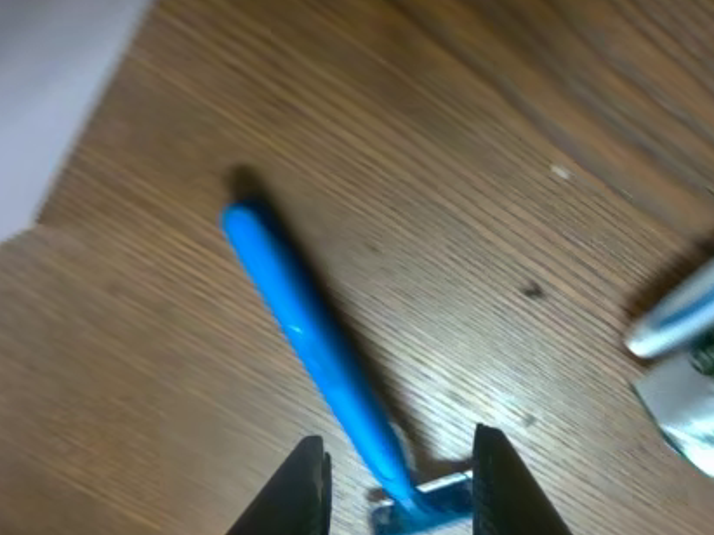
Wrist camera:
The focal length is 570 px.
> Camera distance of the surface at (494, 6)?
11.9 cm.
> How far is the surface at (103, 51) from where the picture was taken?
12.7 cm.
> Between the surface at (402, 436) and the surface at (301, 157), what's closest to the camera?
The surface at (301, 157).
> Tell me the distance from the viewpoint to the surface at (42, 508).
20.0 cm.
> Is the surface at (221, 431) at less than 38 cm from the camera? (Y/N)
Y.
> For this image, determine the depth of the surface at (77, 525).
20.1 cm.
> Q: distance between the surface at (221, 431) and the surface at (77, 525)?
7.3 cm.
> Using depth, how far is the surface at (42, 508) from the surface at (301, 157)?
15.9 cm.
